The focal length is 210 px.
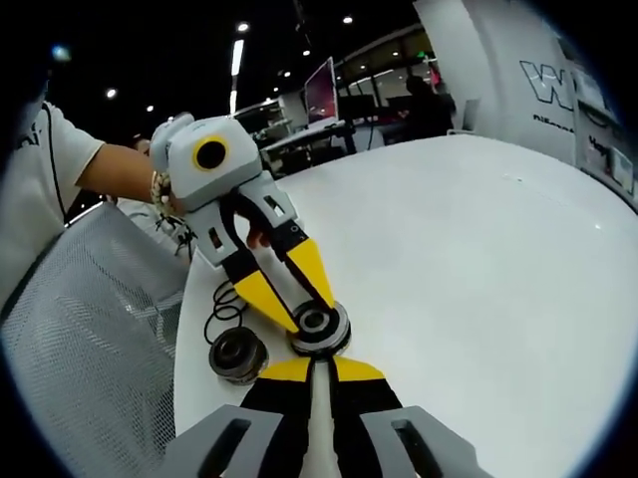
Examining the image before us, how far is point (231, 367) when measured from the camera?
0.376 feet

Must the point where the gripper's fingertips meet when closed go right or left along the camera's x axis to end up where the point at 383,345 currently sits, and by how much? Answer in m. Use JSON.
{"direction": "right", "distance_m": 0.036}

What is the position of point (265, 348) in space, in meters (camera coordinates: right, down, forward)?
(-0.041, 0.069, 0.140)

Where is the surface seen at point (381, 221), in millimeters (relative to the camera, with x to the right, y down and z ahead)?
(73, -40, 248)

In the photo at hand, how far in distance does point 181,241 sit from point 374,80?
4128 millimetres

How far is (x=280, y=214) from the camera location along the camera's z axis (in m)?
0.16

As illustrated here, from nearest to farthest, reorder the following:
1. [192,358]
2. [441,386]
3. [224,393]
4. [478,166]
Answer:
[441,386] → [224,393] → [192,358] → [478,166]

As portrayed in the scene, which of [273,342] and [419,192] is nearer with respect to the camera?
[273,342]

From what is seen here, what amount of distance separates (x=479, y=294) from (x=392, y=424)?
0.433 ft

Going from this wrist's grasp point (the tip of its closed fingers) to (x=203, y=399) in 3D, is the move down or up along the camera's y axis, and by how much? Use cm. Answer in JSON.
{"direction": "down", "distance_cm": 4.7}

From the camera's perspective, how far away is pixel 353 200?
31.8cm

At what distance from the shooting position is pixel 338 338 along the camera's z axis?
0.12m

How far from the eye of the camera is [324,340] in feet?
0.40

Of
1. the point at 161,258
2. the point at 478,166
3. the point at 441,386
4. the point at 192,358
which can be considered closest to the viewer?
the point at 441,386

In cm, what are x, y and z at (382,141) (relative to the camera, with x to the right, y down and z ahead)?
(58.4, -108.2, 176.7)

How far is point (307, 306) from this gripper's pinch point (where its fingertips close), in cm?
3.4

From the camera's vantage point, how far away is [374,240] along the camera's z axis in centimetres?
22.1

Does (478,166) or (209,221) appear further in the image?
(478,166)

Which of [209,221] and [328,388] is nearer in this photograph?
[328,388]

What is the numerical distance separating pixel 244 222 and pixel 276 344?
0.899 ft

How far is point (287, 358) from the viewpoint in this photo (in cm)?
13.4

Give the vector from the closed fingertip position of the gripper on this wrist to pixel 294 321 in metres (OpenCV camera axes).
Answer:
(-0.022, -0.017, 0.008)

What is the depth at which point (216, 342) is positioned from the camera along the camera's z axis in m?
0.13

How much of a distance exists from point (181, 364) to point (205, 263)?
0.553ft

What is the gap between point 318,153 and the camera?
8.482ft

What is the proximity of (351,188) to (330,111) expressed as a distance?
408 millimetres

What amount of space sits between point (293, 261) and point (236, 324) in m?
0.08
